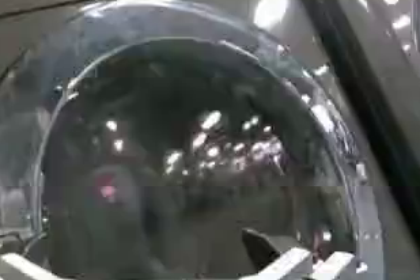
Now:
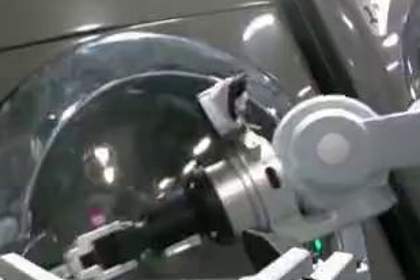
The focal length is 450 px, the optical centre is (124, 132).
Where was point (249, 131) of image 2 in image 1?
moved
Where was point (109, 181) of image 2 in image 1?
[118, 152]
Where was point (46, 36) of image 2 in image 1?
[54, 1]
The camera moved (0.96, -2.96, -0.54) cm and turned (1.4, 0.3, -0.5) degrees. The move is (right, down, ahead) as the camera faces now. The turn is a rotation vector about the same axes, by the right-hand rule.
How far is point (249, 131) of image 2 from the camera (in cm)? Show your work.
In image 1: it moved, so can't triangulate
Estimated depth ≈ 37.8 cm
